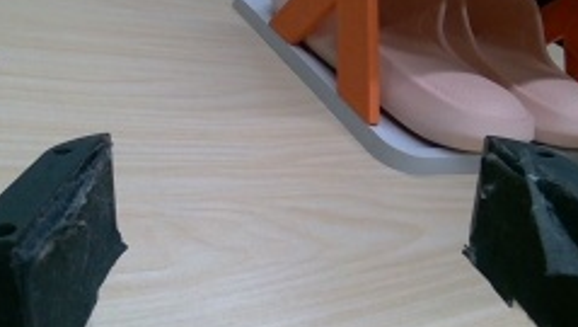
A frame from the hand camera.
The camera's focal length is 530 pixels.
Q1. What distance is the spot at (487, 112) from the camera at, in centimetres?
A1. 30.5 cm

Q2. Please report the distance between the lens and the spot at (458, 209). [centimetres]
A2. 28.4 cm

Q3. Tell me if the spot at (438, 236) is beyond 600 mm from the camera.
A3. nope

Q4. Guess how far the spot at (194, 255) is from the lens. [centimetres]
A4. 19.7 cm

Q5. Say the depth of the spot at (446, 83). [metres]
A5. 0.316 m

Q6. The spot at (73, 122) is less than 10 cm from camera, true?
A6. nope

